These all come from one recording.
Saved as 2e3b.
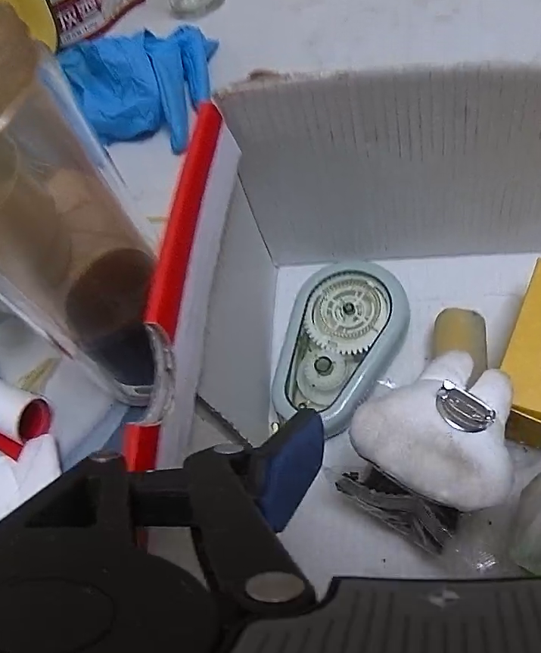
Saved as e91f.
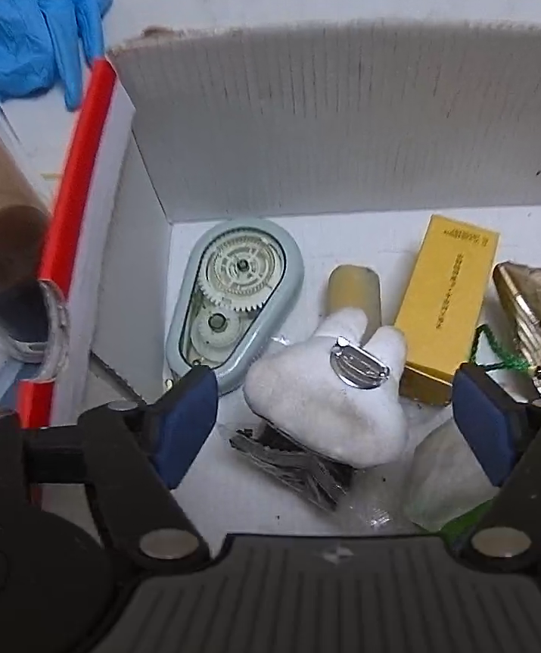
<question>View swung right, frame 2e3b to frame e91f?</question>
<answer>yes</answer>
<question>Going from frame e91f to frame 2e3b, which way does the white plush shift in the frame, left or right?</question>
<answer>right</answer>
